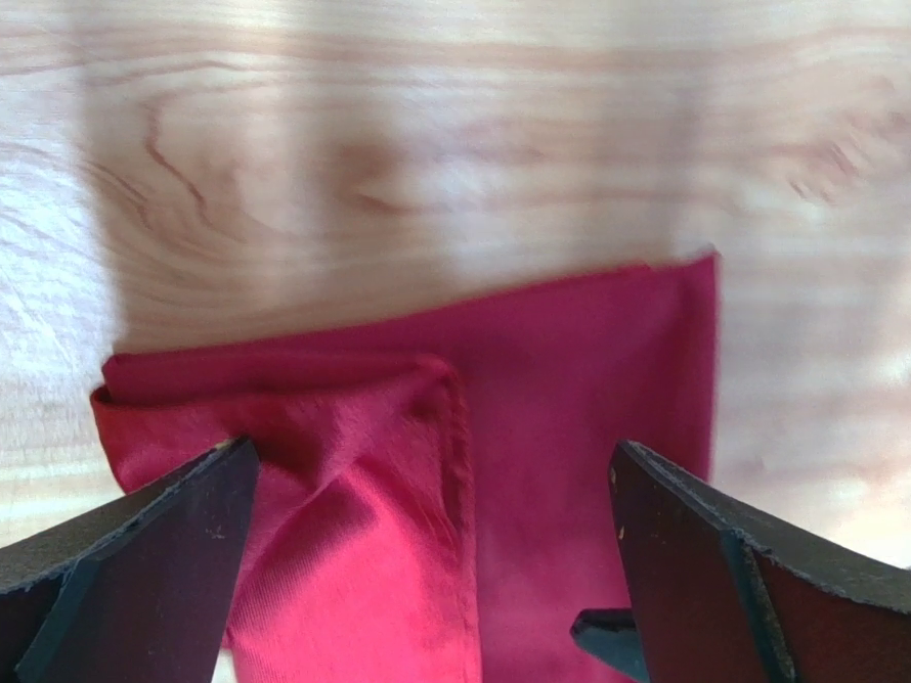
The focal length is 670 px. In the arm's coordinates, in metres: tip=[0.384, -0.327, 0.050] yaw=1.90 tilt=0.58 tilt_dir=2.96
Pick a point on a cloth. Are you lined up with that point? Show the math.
Cloth: pixel (433, 420)
Where the gripper would land: (401, 409)
Gap right in the image ≈ 0.010 m
Gap up in the image ≈ -0.005 m
Image right, in the arm's axes = (cos(yaw), sin(yaw)) = (cos(1.90), sin(1.90)) = (-0.323, 0.946)
Image up, in the arm's axes = (-sin(yaw), cos(yaw)) = (-0.946, -0.323)
Move = gap right × image right + gap up × image up = 0.010 × (-0.323, 0.946) + (-0.005) × (-0.946, -0.323) = (0.001, 0.011) m
New position = tip + move = (0.384, -0.327) + (0.001, 0.011) = (0.385, -0.316) m
Distance to move = √(0.001² + 0.011²) = 0.011 m
Lined up (within 0.02 m)? 0.011 < 0.02, so yes
